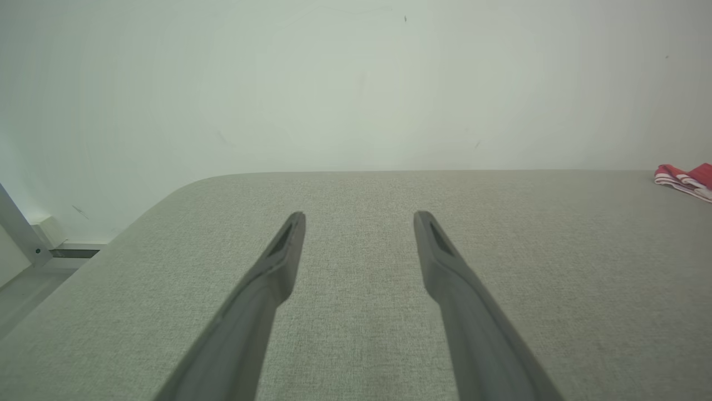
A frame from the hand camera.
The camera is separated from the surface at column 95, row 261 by twelve inches.
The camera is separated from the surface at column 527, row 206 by fourteen inches.
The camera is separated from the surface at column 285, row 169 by twenty-six inches.
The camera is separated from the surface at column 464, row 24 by twenty-one inches.
